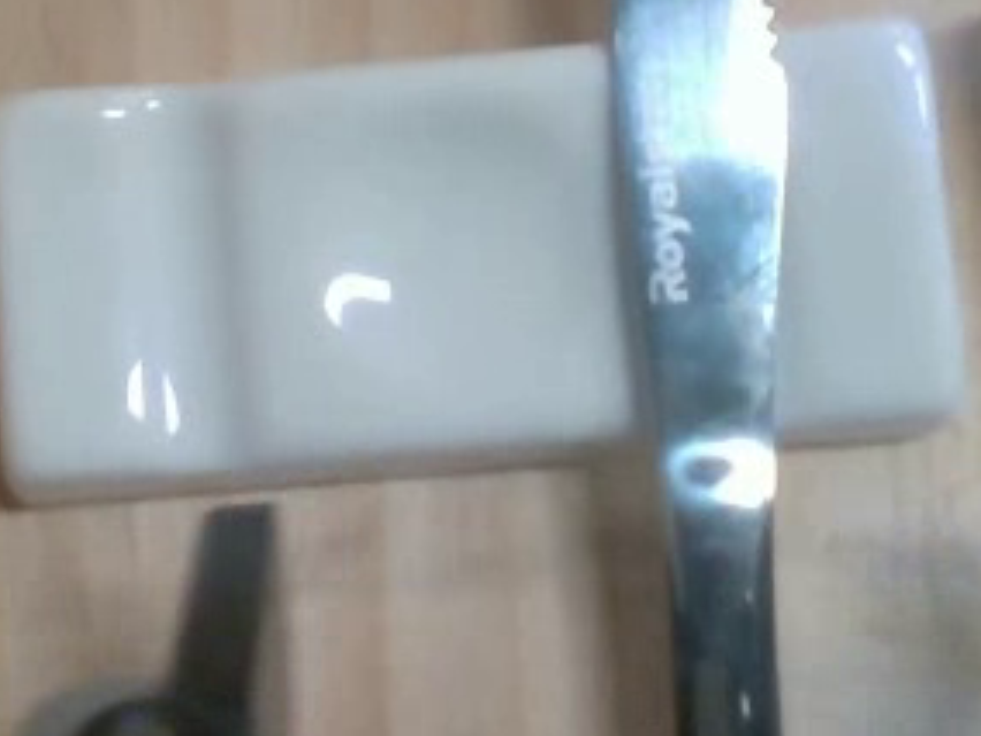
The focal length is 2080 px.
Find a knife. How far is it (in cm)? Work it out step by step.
Location: (699, 88)
Edges: (618, 168), (787, 164)
Apparent size = sqrt((787 - 618)^2 + (168 - 164)^2) = 169 px
Real size: about 1.8 cm
Distance from the camera = focal length * real size / apparent size = 2080 * 1.8 / 169 = 22.2 cm
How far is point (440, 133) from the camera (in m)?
0.223
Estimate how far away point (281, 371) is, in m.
0.221
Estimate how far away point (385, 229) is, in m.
0.222
